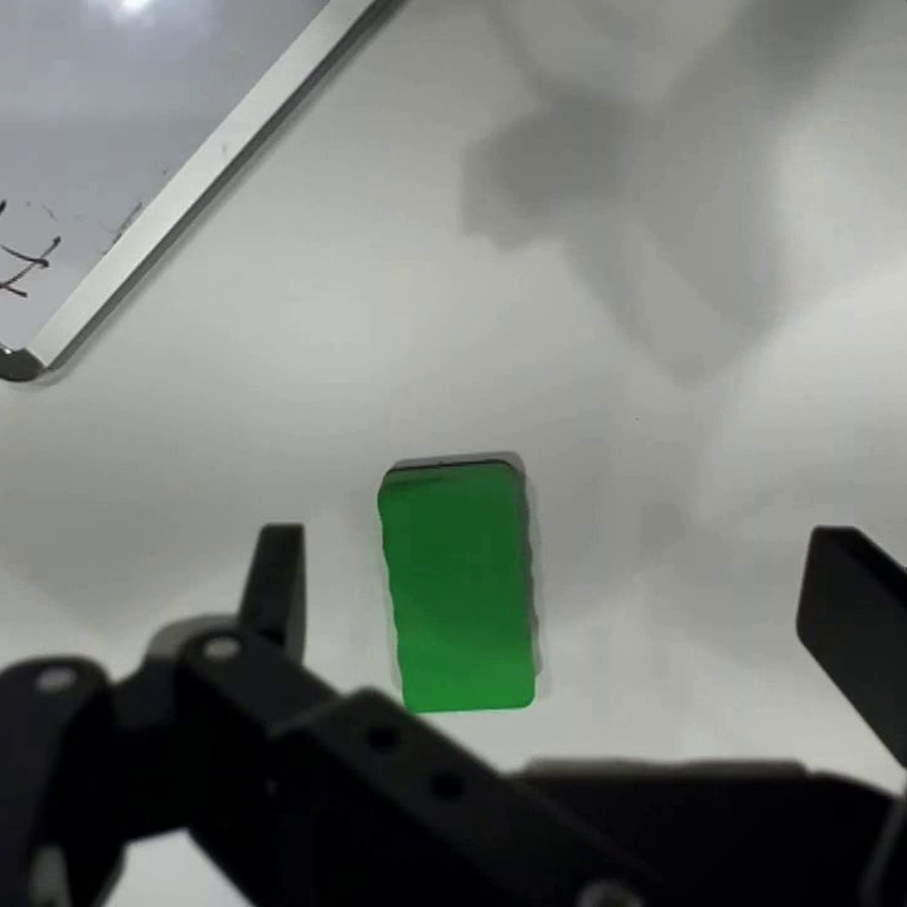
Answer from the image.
The duster: how long?
Options: 158 mm | 108 mm
108 mm
how wide would u say the duster is
Options: 59 mm | 30 mm | 15 mm | 8 mm
59 mm
